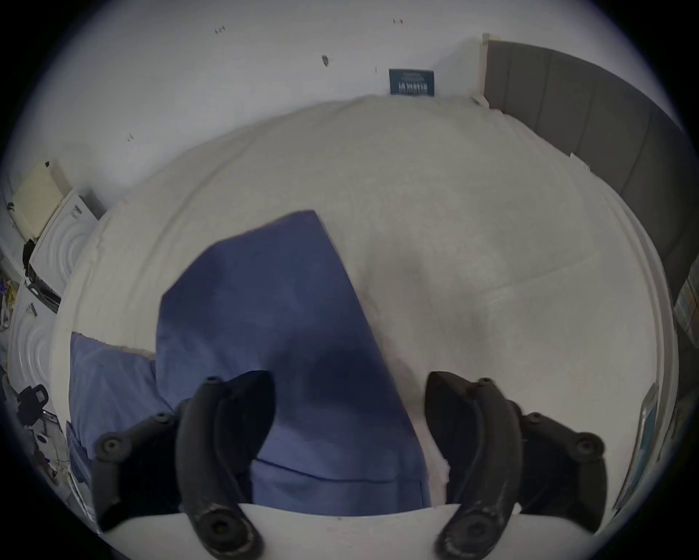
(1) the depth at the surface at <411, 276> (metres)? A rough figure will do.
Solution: Roughly 0.14 metres.
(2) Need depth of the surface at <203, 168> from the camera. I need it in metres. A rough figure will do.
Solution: Roughly 0.34 metres.
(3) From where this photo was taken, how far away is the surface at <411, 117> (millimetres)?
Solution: Roughly 339 millimetres.
